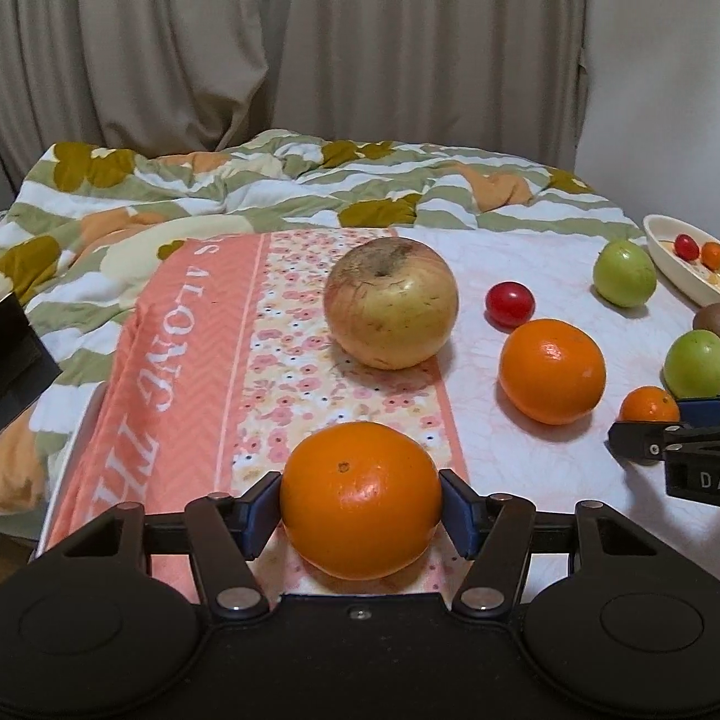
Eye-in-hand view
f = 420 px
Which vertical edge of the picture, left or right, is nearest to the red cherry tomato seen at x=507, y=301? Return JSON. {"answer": "right"}
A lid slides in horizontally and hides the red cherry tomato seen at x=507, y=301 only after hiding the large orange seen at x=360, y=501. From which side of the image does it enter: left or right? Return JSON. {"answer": "left"}
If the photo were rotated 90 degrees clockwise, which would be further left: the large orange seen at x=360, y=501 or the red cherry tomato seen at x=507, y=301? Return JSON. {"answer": "the large orange"}
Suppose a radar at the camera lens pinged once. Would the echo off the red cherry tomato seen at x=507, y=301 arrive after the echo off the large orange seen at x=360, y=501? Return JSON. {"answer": "yes"}
